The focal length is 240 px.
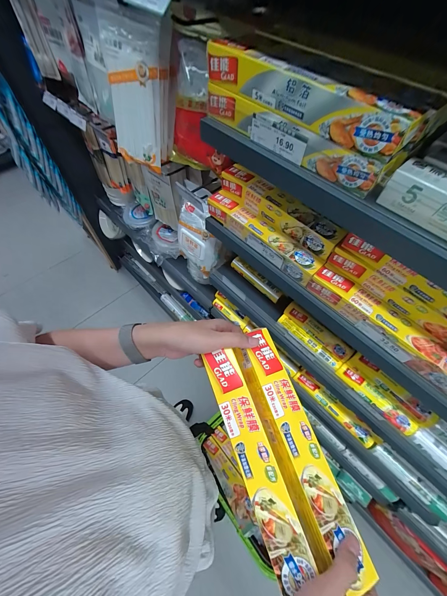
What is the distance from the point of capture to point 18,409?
210mm

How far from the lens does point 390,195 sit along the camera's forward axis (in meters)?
0.307

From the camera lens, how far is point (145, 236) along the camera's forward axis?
1129 millimetres

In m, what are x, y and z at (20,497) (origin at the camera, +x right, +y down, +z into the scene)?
(-0.149, 0.147, 0.178)

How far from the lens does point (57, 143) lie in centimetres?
112.0

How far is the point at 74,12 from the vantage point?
59.2cm

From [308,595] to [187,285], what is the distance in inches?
38.81

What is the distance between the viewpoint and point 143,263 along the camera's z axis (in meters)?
1.510

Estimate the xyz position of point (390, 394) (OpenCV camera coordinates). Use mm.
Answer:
(395, 227, 571)

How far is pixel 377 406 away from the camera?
59.5 cm

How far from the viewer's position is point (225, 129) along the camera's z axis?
41.8cm

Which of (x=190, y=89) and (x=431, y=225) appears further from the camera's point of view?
(x=190, y=89)

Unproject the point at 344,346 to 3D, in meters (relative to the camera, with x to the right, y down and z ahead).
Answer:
(0.310, 0.126, 0.621)

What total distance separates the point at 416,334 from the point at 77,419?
52.0 centimetres

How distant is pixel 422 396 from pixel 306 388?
1.339ft

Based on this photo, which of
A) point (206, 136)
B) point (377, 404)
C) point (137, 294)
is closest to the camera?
point (206, 136)

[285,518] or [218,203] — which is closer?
[285,518]

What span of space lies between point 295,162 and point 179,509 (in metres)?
0.503

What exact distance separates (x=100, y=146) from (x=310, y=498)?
1222mm

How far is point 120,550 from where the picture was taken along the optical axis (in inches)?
8.52

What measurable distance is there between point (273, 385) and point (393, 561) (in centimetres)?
141.1

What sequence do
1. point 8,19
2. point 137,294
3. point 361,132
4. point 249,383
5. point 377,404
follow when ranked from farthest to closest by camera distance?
1. point 137,294
2. point 8,19
3. point 377,404
4. point 249,383
5. point 361,132
